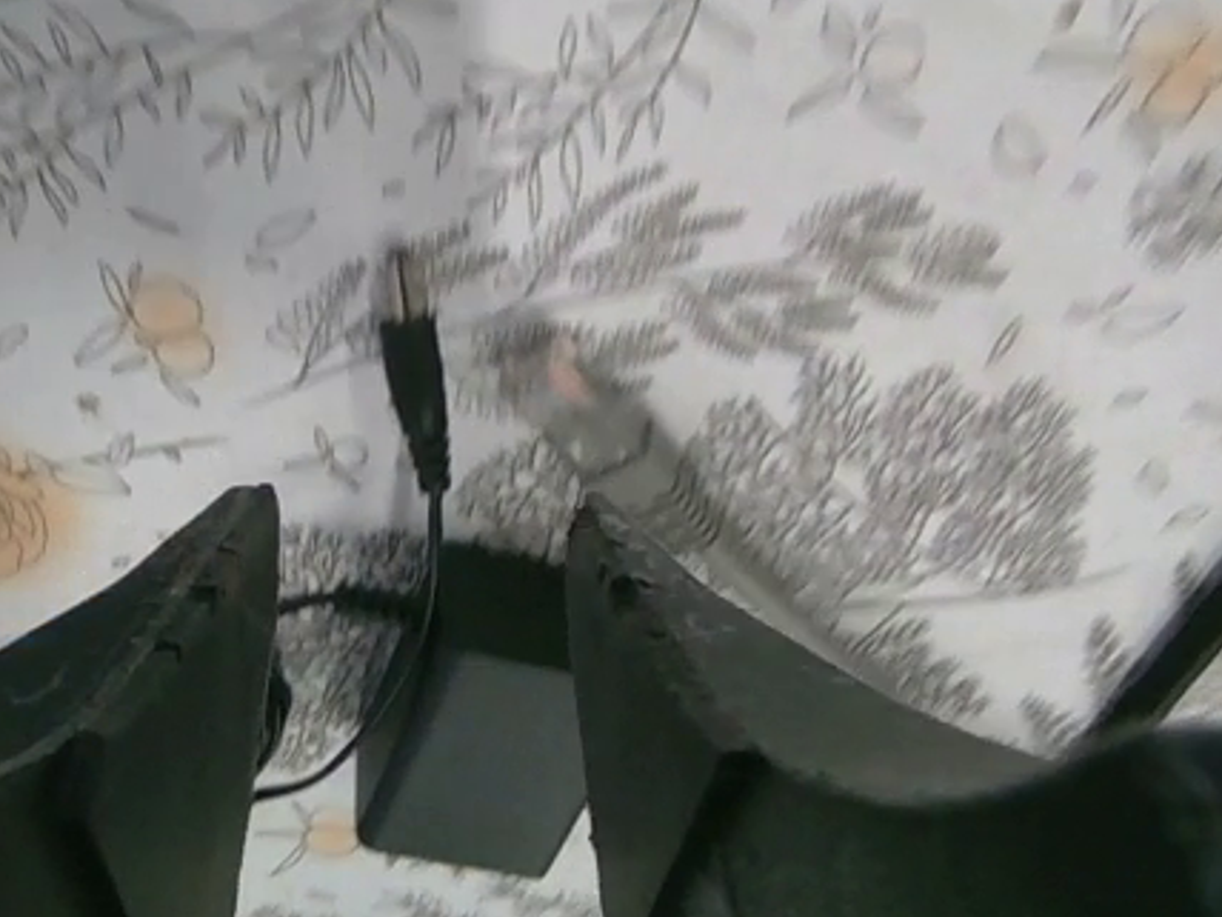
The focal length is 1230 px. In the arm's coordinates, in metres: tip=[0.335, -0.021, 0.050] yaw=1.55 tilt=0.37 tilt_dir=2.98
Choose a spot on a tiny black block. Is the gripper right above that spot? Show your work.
Tiny black block: at (475, 704)
Where the gripper would land: (406, 364)
Gap right in the picture: about 0.010 m
Gap up in the picture: about -0.049 m
Picture right, in the arm's axes = (cos(yaw), sin(yaw)) = (cos(1.55), sin(1.55)) = (0.021, 1.000)
Picture up, in the arm's axes = (-sin(yaw), cos(yaw)) = (-1.000, 0.021)
Move = gap right * picture right + gap up * picture up = 0.010 * (0.021, 1.000) + (-0.049) * (-1.000, 0.021) = (0.049, 0.009) m
New position = tip + move = (0.335, -0.021) + (0.049, 0.009) = (0.384, -0.012) m
Distance to move = sqrt(0.049^2 + 0.009^2) = 0.050 m
Lined up (within 0.02 m)? 0.050 >= 0.02, so no
